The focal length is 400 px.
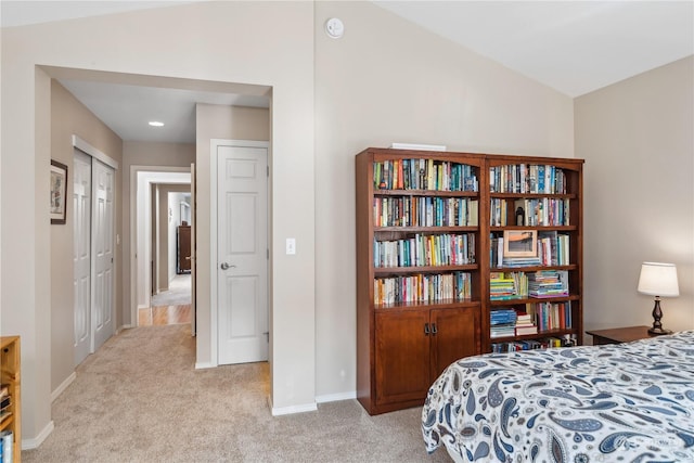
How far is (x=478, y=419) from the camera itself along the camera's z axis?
162 centimetres

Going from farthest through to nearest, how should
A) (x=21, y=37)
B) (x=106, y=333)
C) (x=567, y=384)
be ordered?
1. (x=106, y=333)
2. (x=21, y=37)
3. (x=567, y=384)

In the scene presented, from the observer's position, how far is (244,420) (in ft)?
8.54

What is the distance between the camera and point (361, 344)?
2836 millimetres

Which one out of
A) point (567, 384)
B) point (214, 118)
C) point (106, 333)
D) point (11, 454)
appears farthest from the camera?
point (106, 333)

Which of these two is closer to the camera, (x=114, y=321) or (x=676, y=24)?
(x=676, y=24)

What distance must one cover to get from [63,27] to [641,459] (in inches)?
130

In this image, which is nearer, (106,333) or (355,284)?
(355,284)

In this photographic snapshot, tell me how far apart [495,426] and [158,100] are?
3.56m

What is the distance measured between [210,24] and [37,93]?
1.09 m

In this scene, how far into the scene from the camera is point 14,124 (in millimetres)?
2262

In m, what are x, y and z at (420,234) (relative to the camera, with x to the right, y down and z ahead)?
(0.55, 0.02, 2.99)

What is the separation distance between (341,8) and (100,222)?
331 cm

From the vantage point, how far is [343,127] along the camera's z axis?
9.59 feet

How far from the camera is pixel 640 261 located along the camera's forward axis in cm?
299

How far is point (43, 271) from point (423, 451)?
2.44 m

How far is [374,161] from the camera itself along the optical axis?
8.80 ft

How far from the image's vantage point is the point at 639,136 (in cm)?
298

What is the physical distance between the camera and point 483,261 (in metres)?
2.92

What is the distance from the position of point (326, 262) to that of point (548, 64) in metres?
2.36

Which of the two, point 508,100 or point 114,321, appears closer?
point 508,100

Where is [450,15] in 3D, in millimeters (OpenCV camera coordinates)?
(750, -1562, 2891)

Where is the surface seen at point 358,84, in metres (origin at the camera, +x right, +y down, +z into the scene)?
(0.08, -1.09, 2.96)
